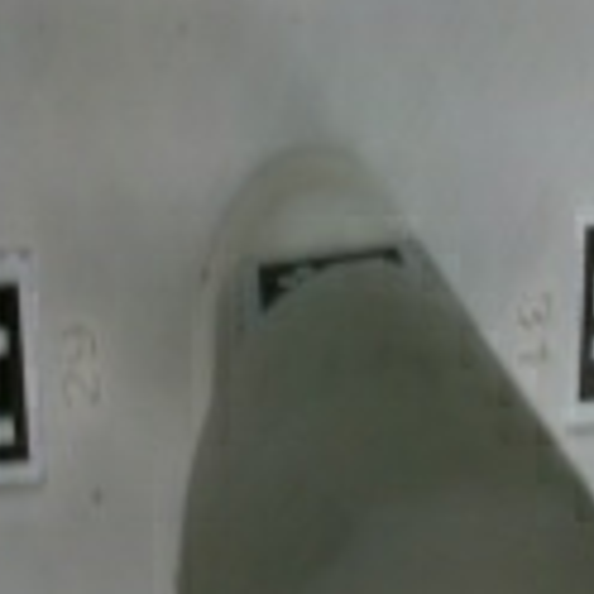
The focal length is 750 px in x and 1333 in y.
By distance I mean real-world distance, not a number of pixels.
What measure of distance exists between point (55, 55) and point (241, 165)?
0.033 m

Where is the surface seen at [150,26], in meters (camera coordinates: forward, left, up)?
(0.130, 0.025, 0.026)

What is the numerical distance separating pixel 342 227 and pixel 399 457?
7.4 cm

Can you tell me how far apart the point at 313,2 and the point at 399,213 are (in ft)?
0.087

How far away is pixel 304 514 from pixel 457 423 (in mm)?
16

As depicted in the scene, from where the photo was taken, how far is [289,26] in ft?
0.432

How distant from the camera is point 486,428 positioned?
68 mm

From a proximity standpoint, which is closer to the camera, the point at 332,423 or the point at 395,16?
the point at 332,423

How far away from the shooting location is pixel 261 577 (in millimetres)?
61

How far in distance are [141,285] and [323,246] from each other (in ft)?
0.108

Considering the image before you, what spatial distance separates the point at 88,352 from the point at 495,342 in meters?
0.076

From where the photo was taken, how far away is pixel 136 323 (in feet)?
0.450

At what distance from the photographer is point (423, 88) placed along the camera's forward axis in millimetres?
136

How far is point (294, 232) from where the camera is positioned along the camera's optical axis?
0.442ft

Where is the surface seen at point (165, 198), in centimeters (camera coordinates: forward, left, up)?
(13.4, 2.3, 1.0)

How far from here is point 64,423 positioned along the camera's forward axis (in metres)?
0.139

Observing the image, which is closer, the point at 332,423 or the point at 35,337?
the point at 332,423

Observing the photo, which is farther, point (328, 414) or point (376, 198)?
point (376, 198)

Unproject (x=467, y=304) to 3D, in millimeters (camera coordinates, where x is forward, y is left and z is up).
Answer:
(142, -32, -1)

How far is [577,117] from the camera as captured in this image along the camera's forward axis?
13.9 centimetres

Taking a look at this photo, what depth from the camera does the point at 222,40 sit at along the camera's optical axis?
0.131 m
